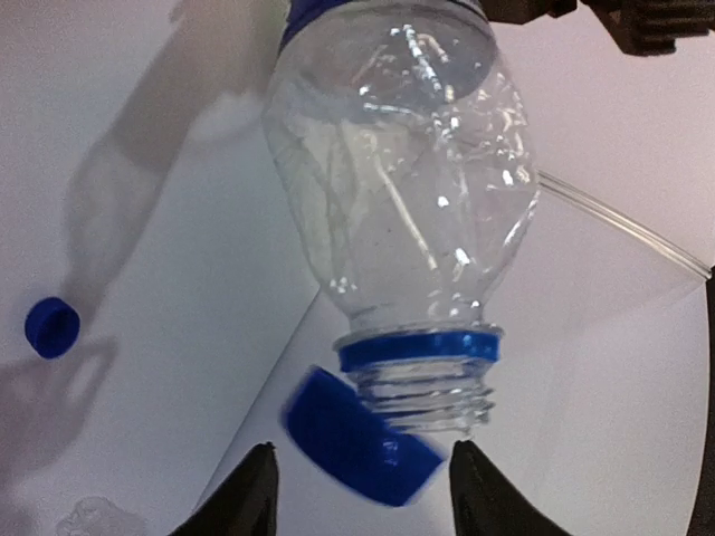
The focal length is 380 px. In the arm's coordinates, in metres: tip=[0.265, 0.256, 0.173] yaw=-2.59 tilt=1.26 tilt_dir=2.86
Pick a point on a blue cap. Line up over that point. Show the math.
Blue cap: pixel (53, 321)
Going straight down, the gripper lands at: (17, 241)
Error right in the picture ≈ -0.024 m (as if seen from straight overhead; perspective puts the point's pixel right of the landing spot)
Error up in the picture ≈ -0.037 m
Picture right, in the arm's axes = (cos(yaw), sin(yaw)) = (cos(-2.59), sin(-2.59)) = (-0.852, -0.524)
Picture up, in the arm's axes = (-sin(yaw), cos(yaw)) = (0.524, -0.852)
Move = error right · picture right + error up · picture up = -0.024 · (-0.852, -0.524) + (-0.037) · (0.524, -0.852) = (0.001, 0.044) m
New position = tip + move = (0.265, 0.256) + (0.001, 0.044) = (0.266, 0.300) m
Length of the move = √(0.001² + 0.044²) = 0.044 m
Lined up already (within 0.02 m)? 0.044 ≥ 0.02, so no
